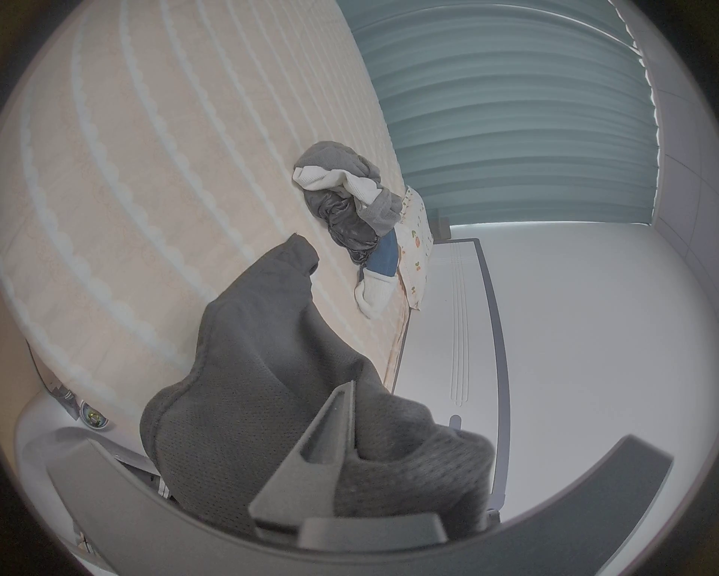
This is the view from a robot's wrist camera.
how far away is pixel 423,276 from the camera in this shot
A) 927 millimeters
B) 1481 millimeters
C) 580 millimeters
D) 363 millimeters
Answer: A
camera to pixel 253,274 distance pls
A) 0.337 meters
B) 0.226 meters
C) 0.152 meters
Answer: B
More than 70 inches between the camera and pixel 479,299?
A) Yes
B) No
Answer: B
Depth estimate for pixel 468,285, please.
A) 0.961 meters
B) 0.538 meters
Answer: A
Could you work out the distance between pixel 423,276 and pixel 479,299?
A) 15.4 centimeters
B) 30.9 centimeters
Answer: B
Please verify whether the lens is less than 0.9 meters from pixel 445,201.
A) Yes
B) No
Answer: B
